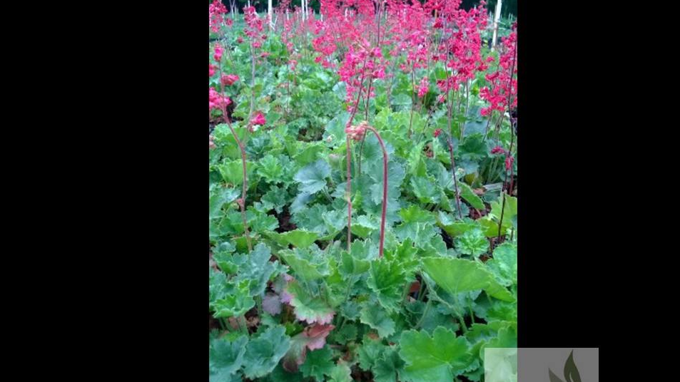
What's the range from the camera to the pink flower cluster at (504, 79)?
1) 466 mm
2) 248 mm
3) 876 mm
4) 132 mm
3
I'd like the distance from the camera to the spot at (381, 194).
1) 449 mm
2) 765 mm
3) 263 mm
2
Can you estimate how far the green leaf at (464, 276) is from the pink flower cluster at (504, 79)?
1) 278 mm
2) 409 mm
2
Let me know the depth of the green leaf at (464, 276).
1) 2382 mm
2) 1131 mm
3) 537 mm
3
